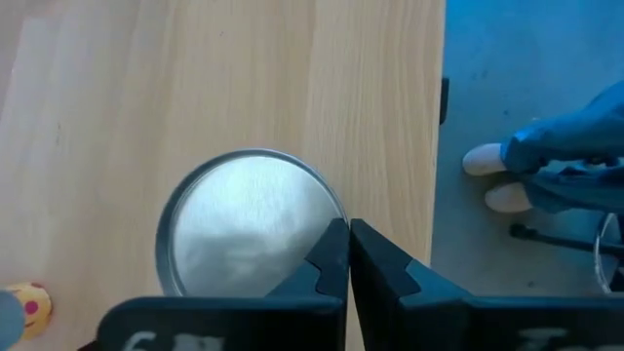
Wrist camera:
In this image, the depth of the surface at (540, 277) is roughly 1097 mm.
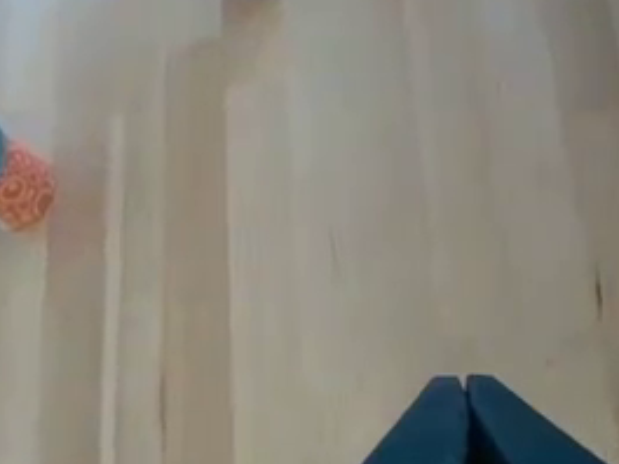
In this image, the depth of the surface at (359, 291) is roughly 495 mm.
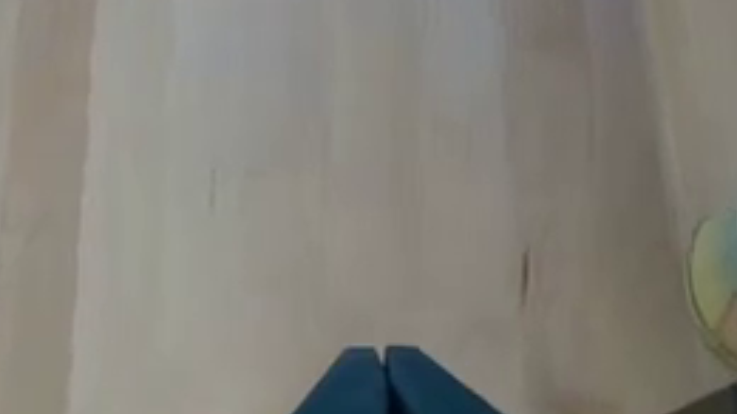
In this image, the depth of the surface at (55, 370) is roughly 474 mm.
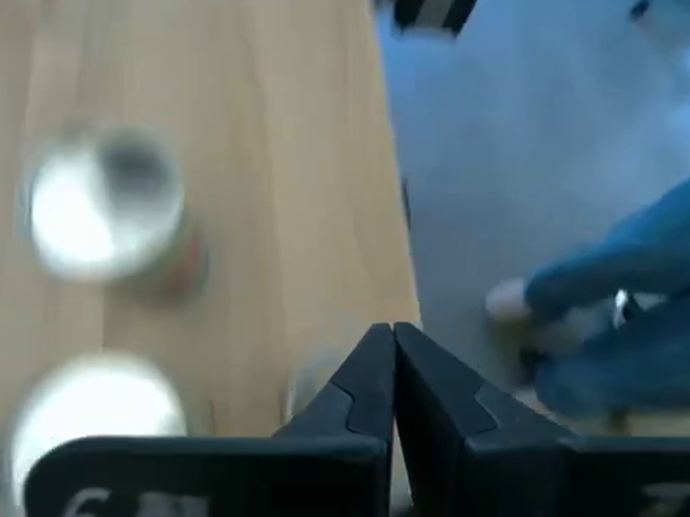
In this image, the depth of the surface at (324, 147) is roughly 328 mm.
